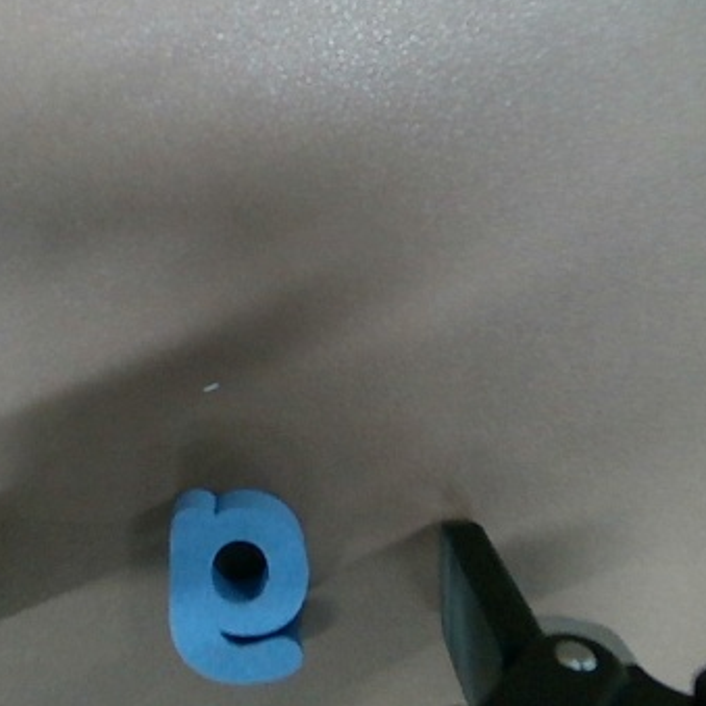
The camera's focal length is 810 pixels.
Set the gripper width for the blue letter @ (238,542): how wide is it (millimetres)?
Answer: 23 mm
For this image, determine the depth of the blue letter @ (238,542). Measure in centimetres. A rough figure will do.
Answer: 14 cm
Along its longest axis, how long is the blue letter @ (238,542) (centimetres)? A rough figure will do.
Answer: 3 cm
